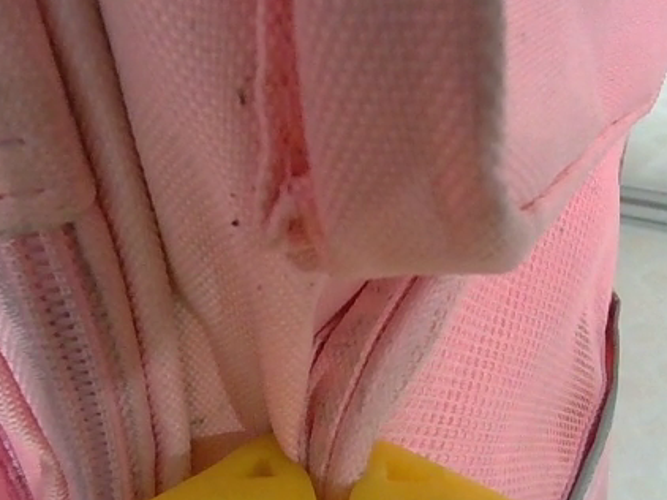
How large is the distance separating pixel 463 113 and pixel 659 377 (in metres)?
0.72

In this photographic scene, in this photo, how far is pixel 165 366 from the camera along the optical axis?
0.267ft

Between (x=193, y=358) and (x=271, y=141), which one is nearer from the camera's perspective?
(x=271, y=141)

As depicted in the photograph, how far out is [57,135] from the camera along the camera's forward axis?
0.07 metres

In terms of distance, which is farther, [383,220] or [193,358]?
[193,358]

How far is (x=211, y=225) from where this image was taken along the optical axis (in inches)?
2.82

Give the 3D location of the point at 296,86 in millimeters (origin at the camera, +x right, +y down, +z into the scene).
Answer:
(-4, -15, 59)

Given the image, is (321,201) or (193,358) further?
(193,358)

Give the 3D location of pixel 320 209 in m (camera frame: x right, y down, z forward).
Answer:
(-0.001, -0.004, 0.063)

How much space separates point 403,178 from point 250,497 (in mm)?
41

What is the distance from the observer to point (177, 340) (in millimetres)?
82

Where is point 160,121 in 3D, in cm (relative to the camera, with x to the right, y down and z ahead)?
(-1.9, -1.4, 6.9)

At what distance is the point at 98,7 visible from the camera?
6.8 centimetres

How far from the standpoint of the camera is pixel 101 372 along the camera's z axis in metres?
0.08

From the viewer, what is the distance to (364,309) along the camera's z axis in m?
0.07

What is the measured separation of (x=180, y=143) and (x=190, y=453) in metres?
0.04

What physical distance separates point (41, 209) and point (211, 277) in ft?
0.07

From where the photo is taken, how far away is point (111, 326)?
7.7 centimetres

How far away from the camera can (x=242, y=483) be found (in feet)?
0.25

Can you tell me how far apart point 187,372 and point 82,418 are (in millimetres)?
14

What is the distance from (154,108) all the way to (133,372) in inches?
1.33
